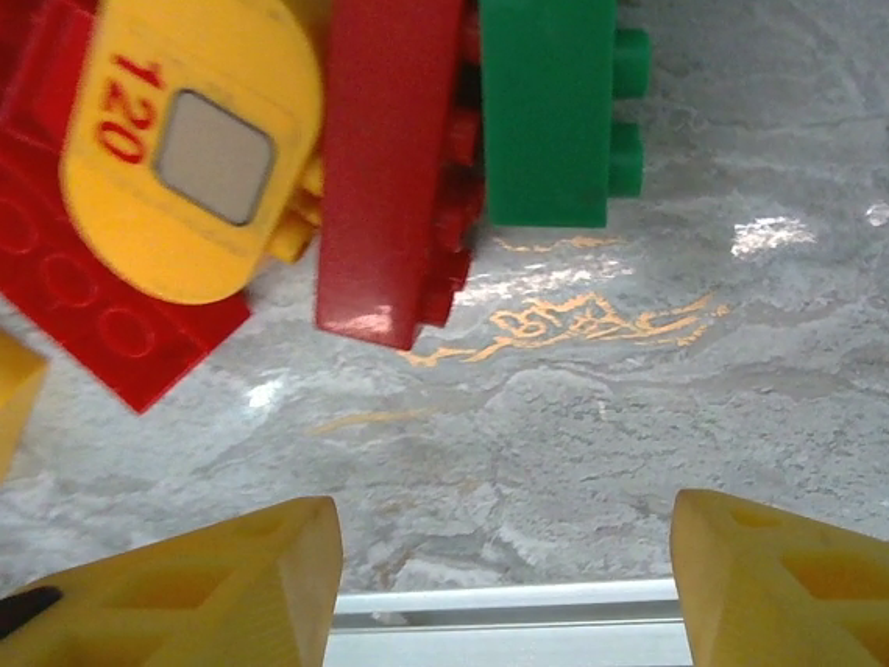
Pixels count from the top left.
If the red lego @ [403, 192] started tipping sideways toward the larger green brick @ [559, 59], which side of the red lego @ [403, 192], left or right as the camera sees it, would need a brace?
right
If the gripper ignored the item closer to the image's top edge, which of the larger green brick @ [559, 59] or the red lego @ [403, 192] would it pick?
the red lego
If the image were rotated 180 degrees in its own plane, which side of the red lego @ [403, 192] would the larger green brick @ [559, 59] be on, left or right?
left
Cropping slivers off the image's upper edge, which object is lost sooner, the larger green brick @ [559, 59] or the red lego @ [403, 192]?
the larger green brick
